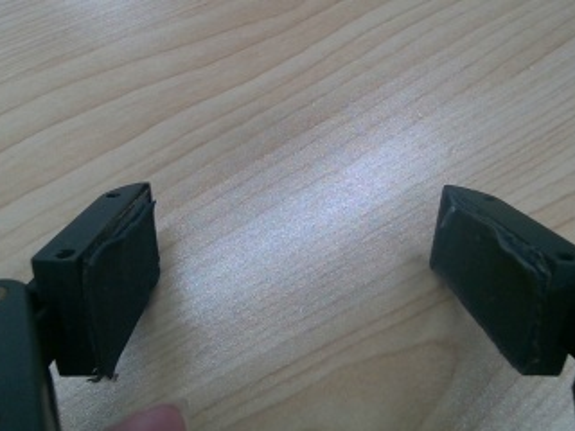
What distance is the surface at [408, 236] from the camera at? The depth is 4.4in.
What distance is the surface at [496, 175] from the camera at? The depth is 4.8in.
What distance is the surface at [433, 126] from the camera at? The depth is 5.0in.
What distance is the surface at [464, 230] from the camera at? The depth is 3.3in.
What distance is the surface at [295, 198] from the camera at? The depth is 4.5in.
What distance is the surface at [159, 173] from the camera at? The depth is 4.5in.
